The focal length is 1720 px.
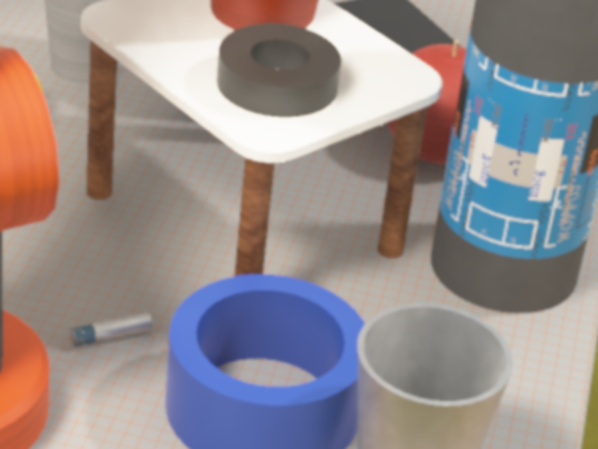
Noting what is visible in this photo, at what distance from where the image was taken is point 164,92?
0.924 metres

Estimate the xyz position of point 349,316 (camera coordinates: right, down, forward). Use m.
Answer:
(0.026, 0.048, 0.894)

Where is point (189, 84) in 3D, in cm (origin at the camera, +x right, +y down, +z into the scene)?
(-5.9, -7.5, 92.3)

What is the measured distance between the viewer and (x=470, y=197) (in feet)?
3.140

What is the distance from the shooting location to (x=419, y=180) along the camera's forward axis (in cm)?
108.8

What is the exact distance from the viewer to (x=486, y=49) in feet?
2.982

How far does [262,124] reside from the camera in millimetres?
899

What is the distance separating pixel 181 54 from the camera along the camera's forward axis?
0.948 metres

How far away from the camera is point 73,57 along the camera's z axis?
1.130 metres

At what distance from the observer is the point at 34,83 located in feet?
2.525

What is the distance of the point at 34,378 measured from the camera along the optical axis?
2.798 ft
